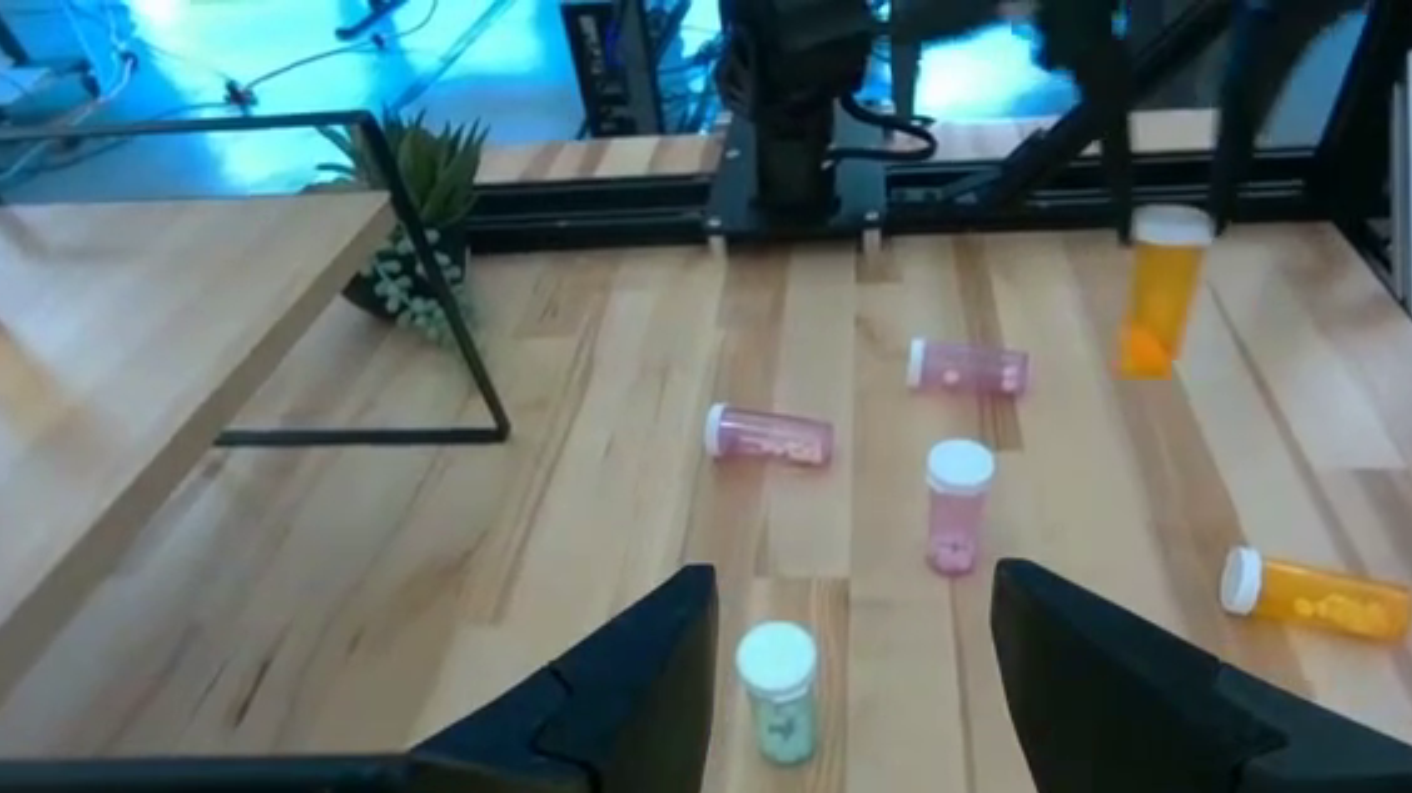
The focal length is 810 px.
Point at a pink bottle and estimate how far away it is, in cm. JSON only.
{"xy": [957, 461], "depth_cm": 32.4}
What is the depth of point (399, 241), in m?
0.492
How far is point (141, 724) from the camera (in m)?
0.340
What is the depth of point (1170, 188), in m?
0.560
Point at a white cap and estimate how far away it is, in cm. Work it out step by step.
Location: (779, 646)
Opposite edges: (737, 661), (817, 661)
Apparent size = 817 - 737 = 80 px
Real size ~ 2.6 cm
Depth = focal length * real size / apparent size = 810 * 2.6 / 80 = 26.3 cm
